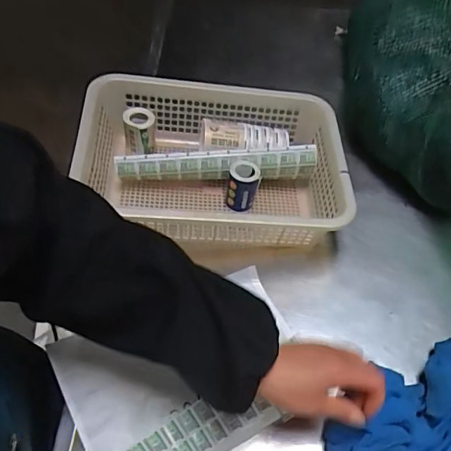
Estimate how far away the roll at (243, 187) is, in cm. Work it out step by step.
Edge pixels: (246, 161), (239, 212)
Physical size ≈ 7.7 cm
Size in pixels = sqrt((246 - 239)^2 + (212 - 161)^2) = 51 px
Focal length ≈ 460 px
Depth = focal length * physical size / size in pixels = 460 * 7.7 / 51 = 69.5 cm
